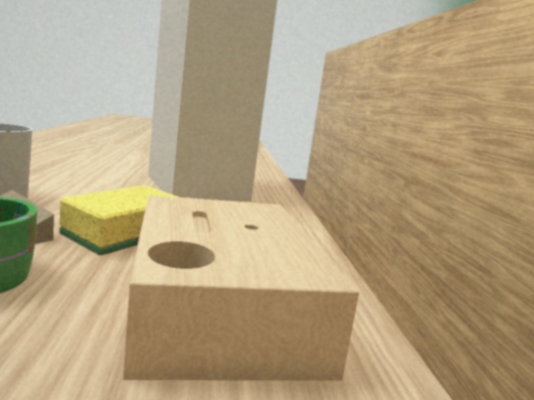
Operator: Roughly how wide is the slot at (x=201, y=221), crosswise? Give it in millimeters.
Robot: 10 millimetres.
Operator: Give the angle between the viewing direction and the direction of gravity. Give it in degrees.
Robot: 75 deg.
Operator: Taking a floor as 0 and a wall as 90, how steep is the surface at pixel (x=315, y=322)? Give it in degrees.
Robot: 90 deg.
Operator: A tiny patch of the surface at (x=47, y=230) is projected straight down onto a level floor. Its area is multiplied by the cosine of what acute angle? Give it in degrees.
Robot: 90 deg.
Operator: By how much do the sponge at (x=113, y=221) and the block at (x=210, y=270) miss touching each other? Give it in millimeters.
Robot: 14 millimetres.
